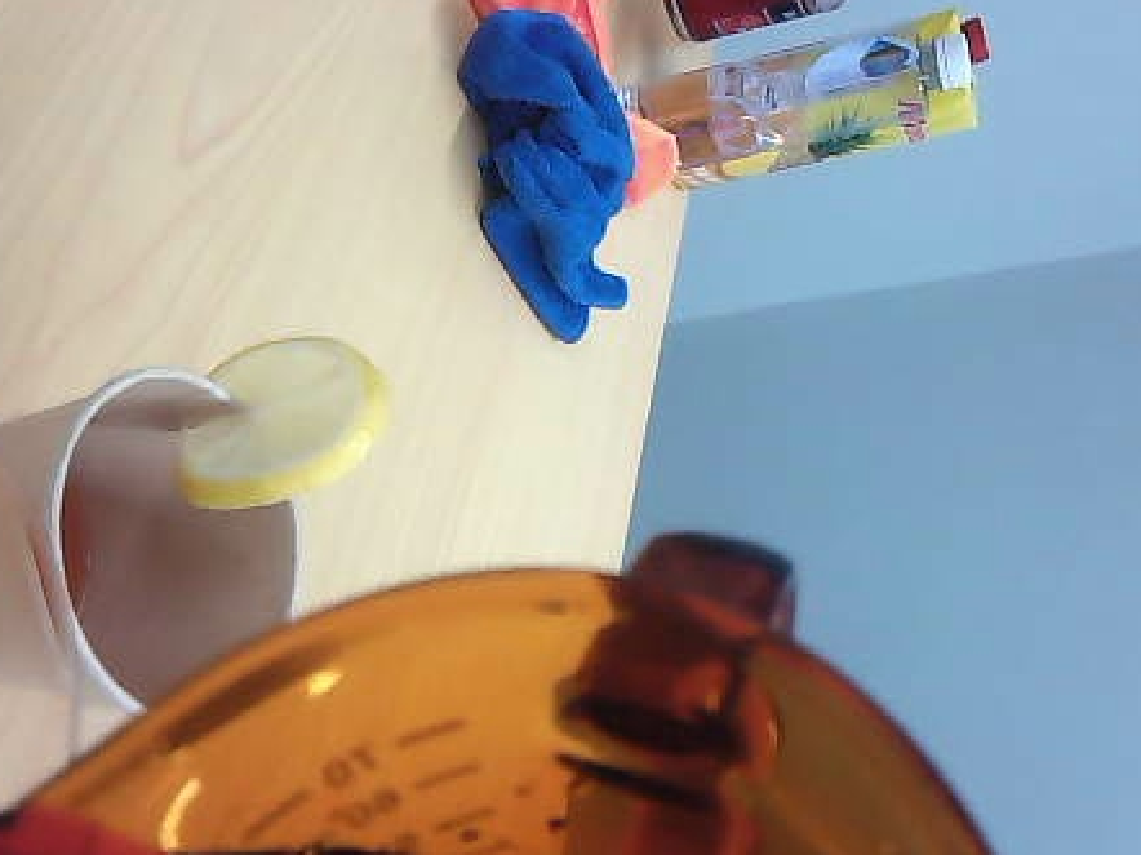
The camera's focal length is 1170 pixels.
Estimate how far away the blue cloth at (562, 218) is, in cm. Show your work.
Physical size ≈ 17.4 cm
Endpoints: (531, 12), (580, 336)
Apparent size = √((580 − 531)² + (336 − 12)²) = 328 px
Depth = focal length × physical size / apparent size = 1170 × 17.4 / 328 = 62.1 cm
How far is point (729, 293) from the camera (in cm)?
252.6
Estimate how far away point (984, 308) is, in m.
2.350
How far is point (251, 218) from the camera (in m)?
0.434
